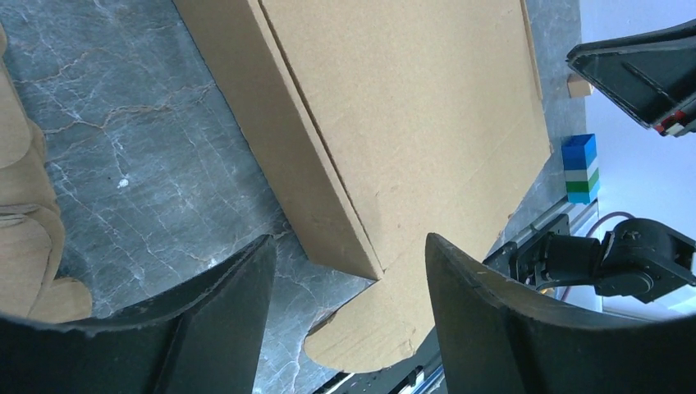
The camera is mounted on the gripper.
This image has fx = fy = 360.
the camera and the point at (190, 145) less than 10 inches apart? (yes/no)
yes
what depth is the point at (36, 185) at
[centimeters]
13.2 centimeters
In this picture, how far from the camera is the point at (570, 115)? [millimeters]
585 millimeters
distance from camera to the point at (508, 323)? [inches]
2.7 inches
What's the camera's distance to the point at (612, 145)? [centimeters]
65.5 centimeters
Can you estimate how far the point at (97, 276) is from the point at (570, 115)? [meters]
0.663 meters
